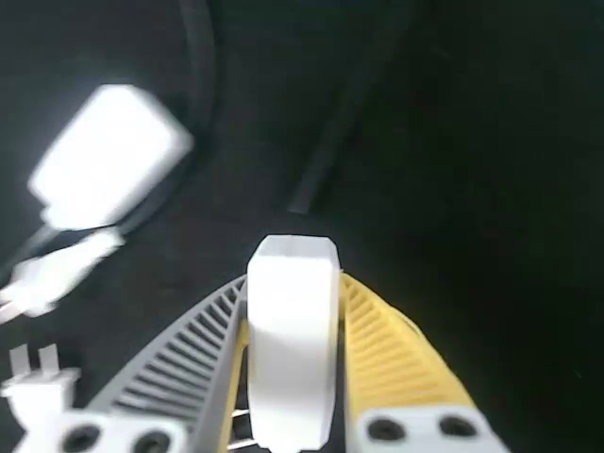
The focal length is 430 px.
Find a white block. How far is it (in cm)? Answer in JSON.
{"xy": [291, 362], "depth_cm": 11.0}
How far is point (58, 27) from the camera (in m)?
0.172
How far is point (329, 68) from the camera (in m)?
0.162
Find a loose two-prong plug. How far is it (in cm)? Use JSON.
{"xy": [38, 397], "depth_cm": 17.2}
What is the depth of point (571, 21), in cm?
15.3
